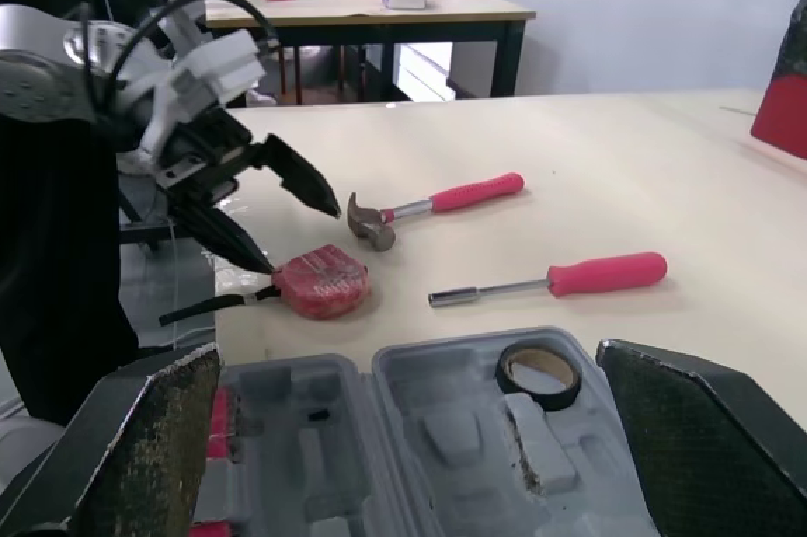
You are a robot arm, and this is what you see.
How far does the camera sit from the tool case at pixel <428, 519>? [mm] 227 millimeters
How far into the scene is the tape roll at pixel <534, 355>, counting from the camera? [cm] 30.7 centimeters
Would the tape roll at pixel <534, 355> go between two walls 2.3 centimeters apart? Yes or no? no
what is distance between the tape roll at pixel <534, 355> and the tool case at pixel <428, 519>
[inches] 4.8 inches
